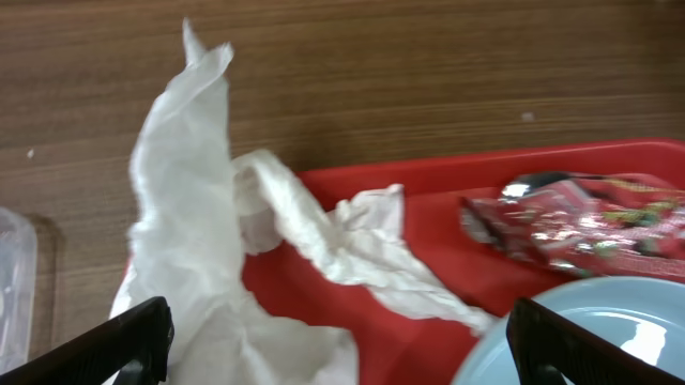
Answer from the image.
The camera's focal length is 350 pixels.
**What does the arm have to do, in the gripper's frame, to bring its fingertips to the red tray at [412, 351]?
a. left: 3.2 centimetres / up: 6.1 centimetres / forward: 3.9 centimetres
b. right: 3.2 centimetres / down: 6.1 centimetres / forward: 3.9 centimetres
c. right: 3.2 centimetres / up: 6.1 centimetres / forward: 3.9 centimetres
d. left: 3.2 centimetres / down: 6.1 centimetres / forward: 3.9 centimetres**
b.

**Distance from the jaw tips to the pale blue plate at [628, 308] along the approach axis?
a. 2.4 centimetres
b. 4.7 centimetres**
b.

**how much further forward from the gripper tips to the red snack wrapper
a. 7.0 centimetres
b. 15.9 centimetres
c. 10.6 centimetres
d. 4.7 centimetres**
a.

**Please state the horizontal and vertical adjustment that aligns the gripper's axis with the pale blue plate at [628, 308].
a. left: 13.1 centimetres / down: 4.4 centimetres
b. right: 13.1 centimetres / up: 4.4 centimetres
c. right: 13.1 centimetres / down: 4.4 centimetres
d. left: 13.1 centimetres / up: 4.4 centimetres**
c.

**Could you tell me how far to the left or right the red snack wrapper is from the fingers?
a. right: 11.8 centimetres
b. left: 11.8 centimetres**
a.

